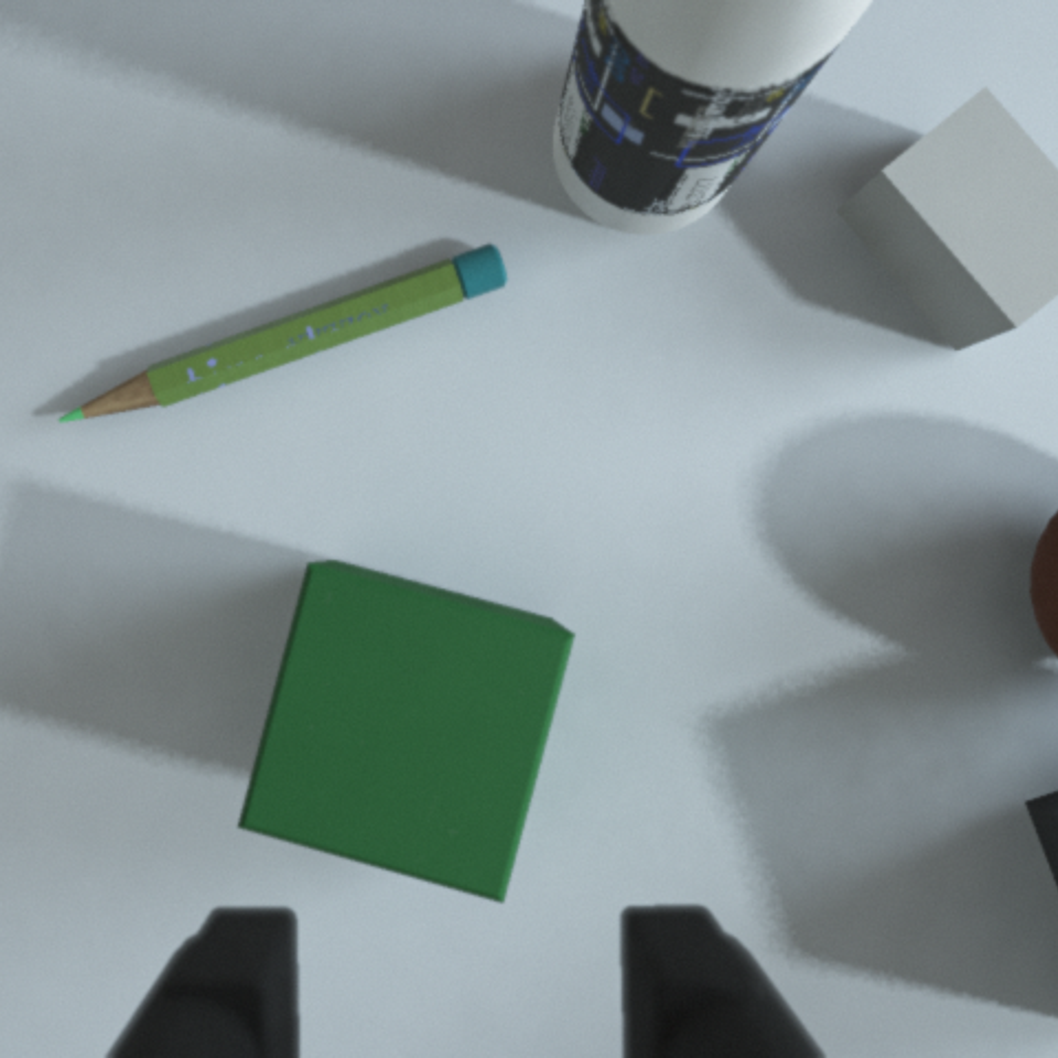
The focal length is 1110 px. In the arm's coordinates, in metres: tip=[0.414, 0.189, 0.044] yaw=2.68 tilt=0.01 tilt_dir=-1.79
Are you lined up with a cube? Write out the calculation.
Cube: pixel (406, 728)
Where the gripper would land: (456, 816)
Gap right in the picture ≈ -0.009 m
Gap up in the picture ≈ 0.016 m
Picture right, in the arm's axes = (cos(yaw), sin(yaw)) = (cos(2.68), sin(2.68)) = (-0.895, 0.445)
Picture up, in the arm's axes = (-sin(yaw), cos(yaw)) = (-0.445, -0.895)
Move = gap right × picture right + gap up × picture up = -0.009 × (-0.895, 0.445) + 0.016 × (-0.445, -0.895) = (0.001, -0.018) m
Goal = tip + move = (0.414, 0.189) + (0.001, -0.018) = (0.415, 0.171) m
Length of the move = √(0.001² + (-0.018)²) = 0.018 m
Lined up (within 0.02 m)? 0.018 < 0.02, so yes
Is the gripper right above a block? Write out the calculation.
Block: pixel (975, 223)
Where the gripper would land: (456, 816)
Gap right in the picture ≈ 0.106 m
Gap up in the picture ≈ 0.111 m
Picture right, in the arm's axes = (cos(yaw), sin(yaw)) = (cos(2.68), sin(2.68)) = (-0.895, 0.445)
Picture up, in the arm's axes = (-sin(yaw), cos(yaw)) = (-0.445, -0.895)
Move = gap right × picture right + gap up × picture up = 0.106 × (-0.895, 0.445) + 0.111 × (-0.445, -0.895) = (-0.144, -0.052) m
Goal = tip + move = (0.414, 0.189) + (-0.144, -0.052) = (0.270, 0.137) m
Length of the move = √((-0.144)² + (-0.052)²) = 0.153 m
Lined up (within 0.02 m)? 0.153 ≥ 0.02, so no
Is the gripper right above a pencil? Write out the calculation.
Pencil: pixel (305, 333)
Where the gripper would land: (456, 816)
Gap right in the picture ≈ -0.031 m
Gap up in the picture ≈ 0.096 m
Picture right, in the arm's axes = (cos(yaw), sin(yaw)) = (cos(2.68), sin(2.68)) = (-0.895, 0.445)
Picture up, in the arm's axes = (-sin(yaw), cos(yaw)) = (-0.445, -0.895)
Move = gap right × picture right + gap up × picture up = -0.031 × (-0.895, 0.445) + 0.096 × (-0.445, -0.895) = (-0.015, -0.100) m
Goal = tip + move = (0.414, 0.189) + (-0.015, -0.100) = (0.399, 0.089) m
Length of the move = √((-0.015)² + (-0.100)²) = 0.101 m
Lined up (within 0.02 m)? 0.101 ≥ 0.02, so no
